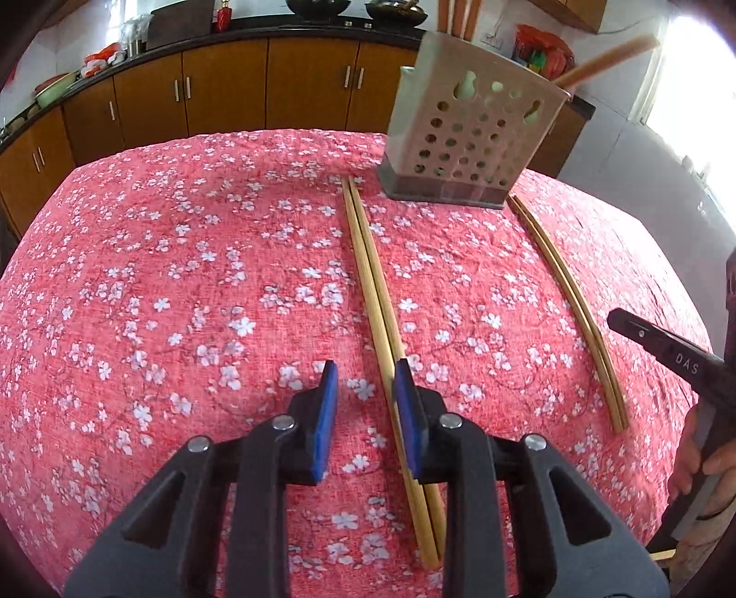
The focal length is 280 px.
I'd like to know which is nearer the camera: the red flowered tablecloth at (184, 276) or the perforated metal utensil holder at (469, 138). The red flowered tablecloth, it seems.
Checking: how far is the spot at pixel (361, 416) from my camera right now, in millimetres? The depth is 122 millimetres.
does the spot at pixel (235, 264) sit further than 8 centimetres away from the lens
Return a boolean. true
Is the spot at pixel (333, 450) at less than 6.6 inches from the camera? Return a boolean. true
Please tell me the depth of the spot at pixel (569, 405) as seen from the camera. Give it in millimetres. I'd estimate 139 millimetres.
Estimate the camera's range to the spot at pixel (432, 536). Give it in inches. Approximately 3 inches.
